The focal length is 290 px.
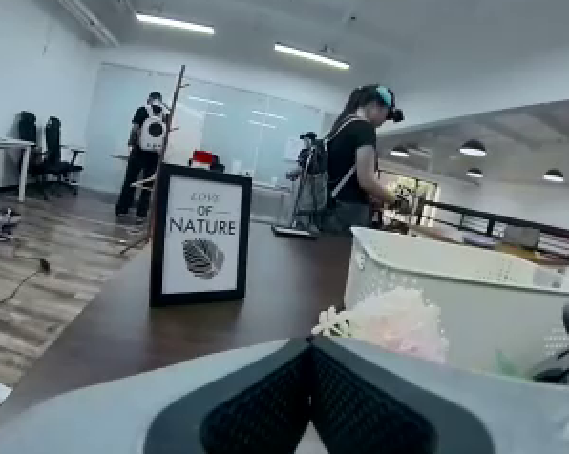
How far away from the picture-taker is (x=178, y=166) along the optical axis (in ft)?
1.348

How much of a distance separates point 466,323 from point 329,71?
5.509m

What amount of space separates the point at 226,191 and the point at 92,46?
5.863 meters

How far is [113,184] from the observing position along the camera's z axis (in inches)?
183.44

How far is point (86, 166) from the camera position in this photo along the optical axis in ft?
14.934

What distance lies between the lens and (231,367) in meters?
0.089

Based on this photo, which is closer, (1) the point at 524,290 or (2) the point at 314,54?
(1) the point at 524,290

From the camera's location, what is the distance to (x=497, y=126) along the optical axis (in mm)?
3409

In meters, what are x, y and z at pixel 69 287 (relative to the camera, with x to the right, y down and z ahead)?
(-1.473, 0.437, 1.772)

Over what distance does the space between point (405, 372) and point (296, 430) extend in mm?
47

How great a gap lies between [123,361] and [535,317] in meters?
0.479

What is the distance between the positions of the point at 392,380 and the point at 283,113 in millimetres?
5287

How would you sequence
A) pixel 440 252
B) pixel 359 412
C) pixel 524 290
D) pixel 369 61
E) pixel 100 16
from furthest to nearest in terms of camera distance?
pixel 369 61 → pixel 100 16 → pixel 440 252 → pixel 524 290 → pixel 359 412

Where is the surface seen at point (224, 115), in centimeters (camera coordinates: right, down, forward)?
(-108.4, -194.7, 482.9)

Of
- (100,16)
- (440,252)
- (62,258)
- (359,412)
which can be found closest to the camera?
(359,412)

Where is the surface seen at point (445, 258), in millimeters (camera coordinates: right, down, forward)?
(313, 67, 515)

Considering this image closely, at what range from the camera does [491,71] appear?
257.1 cm

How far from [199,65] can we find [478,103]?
4.498 metres

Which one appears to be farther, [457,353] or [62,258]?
[62,258]

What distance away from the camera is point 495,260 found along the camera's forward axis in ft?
1.627

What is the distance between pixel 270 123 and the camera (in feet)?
16.184

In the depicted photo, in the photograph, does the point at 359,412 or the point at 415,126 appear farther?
the point at 415,126

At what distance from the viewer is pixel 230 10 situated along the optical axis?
4.021 meters
